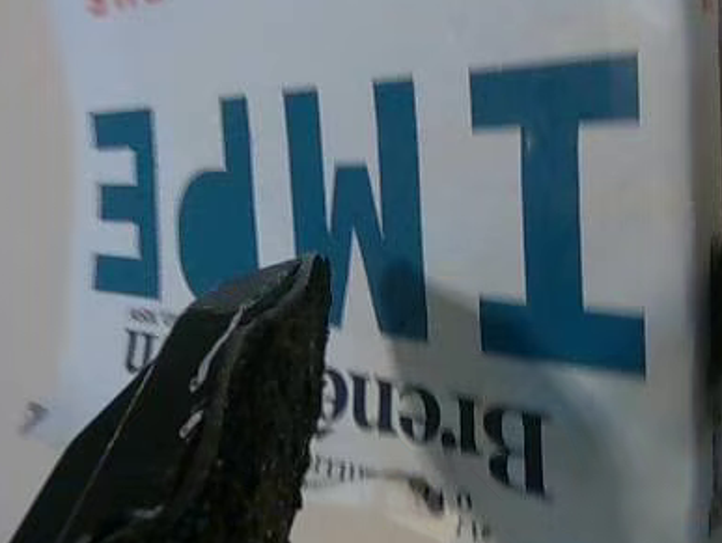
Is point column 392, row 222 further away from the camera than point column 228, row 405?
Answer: Yep
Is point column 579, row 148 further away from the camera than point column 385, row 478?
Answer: Nope
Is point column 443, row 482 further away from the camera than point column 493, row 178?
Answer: Yep
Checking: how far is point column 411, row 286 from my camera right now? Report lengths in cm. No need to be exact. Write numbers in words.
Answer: Twelve centimetres
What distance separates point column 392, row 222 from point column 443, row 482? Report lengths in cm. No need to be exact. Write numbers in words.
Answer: Four centimetres
